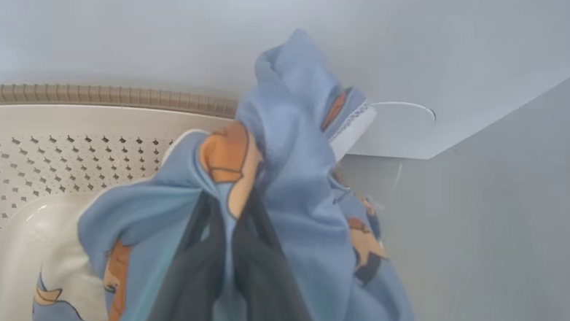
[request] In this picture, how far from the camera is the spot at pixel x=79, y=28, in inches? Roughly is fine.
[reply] 7 inches.
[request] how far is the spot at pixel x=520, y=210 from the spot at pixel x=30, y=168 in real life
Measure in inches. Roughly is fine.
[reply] 18 inches.
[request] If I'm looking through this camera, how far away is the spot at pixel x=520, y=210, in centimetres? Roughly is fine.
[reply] 41 centimetres.
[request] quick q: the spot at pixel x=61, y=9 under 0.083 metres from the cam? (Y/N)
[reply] N.
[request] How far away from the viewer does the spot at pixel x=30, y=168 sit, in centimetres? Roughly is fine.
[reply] 23 centimetres.
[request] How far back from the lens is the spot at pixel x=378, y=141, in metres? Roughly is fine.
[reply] 0.35 metres.
